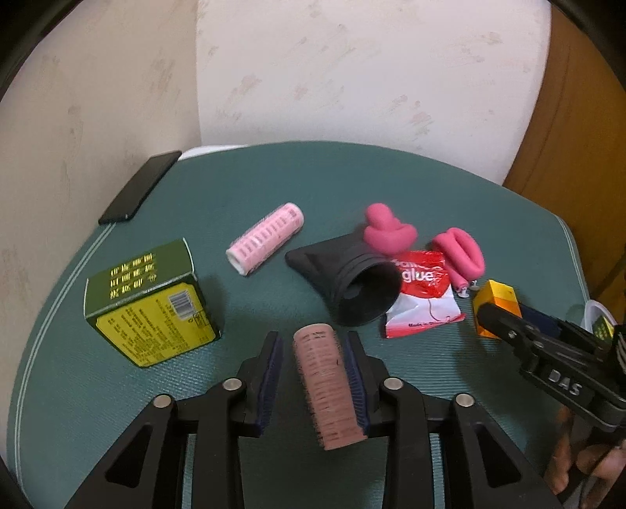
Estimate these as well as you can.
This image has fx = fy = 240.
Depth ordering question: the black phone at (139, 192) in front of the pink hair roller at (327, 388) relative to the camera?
no
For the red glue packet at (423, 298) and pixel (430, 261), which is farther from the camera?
pixel (430, 261)
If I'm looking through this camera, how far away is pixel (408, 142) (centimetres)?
47.2 cm
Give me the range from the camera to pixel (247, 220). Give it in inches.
8.8 in
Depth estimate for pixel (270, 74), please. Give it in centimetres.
37.0 cm
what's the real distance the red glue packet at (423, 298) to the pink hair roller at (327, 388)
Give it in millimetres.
92 mm
